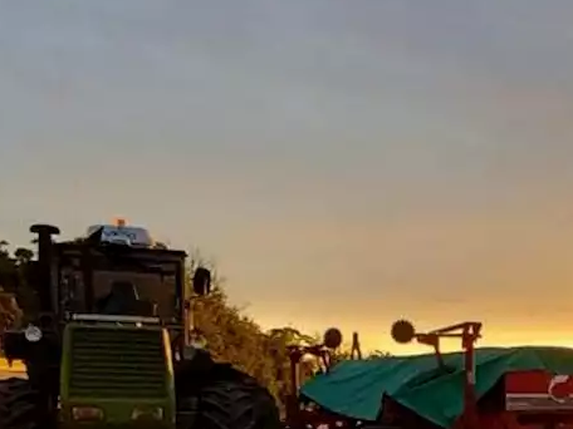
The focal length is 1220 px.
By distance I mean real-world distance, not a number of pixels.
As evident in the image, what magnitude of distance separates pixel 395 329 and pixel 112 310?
4571 millimetres

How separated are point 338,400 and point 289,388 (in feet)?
9.62

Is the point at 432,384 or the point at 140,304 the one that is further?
the point at 432,384

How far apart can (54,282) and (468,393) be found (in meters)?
5.34

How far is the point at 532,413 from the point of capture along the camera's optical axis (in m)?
15.3

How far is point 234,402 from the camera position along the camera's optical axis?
11803 mm

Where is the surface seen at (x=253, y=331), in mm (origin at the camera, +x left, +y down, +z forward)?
(1044, 3839, 40316)

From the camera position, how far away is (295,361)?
2021cm

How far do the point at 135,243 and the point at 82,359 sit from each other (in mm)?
1924

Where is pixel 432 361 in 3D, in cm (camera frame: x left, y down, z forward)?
(-204, 206, 1692)

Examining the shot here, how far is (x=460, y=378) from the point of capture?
52.1 ft

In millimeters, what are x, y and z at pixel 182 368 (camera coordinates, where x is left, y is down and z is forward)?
(1073, 1621, 13082)

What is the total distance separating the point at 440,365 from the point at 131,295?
16.7 feet

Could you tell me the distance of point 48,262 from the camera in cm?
1308

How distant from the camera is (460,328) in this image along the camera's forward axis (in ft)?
50.9

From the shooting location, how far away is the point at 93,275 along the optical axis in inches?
531

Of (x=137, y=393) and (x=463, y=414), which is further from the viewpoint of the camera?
(x=463, y=414)

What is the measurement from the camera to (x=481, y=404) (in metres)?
15.5

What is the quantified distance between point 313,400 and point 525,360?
4111 mm

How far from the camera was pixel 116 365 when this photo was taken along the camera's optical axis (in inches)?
468
